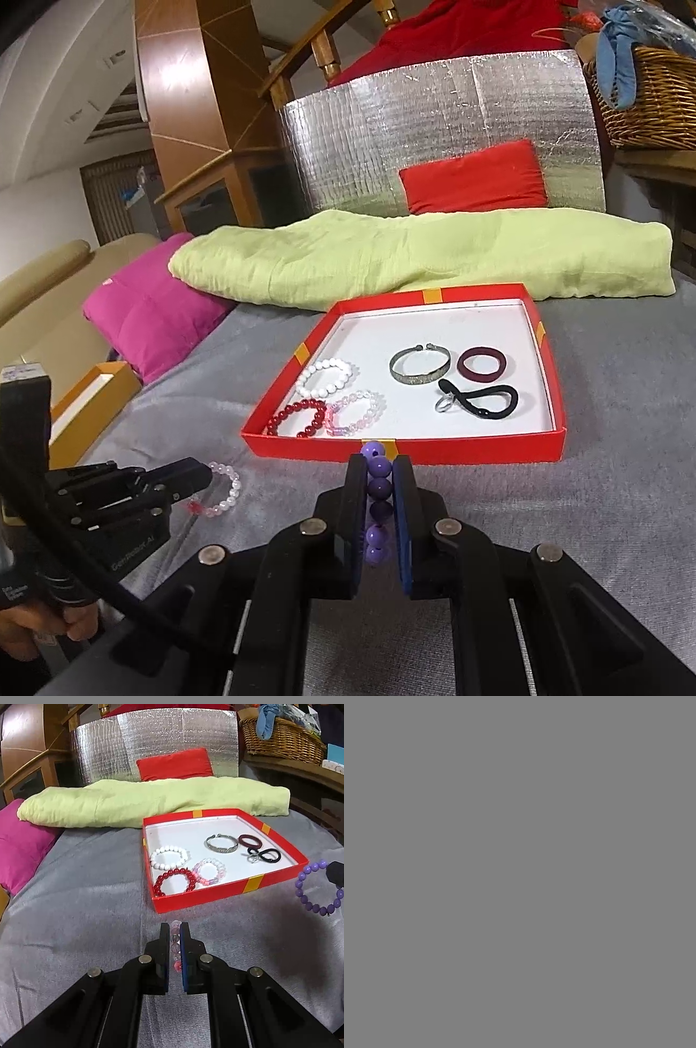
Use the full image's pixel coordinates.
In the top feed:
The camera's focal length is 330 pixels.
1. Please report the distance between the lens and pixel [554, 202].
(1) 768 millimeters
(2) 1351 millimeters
1
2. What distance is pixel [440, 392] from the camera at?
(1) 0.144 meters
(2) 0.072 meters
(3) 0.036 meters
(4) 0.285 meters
4
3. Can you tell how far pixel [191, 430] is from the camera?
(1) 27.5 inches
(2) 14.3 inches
2
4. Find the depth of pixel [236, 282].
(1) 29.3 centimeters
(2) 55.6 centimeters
2
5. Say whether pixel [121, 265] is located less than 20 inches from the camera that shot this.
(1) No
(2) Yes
1
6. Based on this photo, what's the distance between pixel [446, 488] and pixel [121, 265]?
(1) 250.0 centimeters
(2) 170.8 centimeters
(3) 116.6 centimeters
3
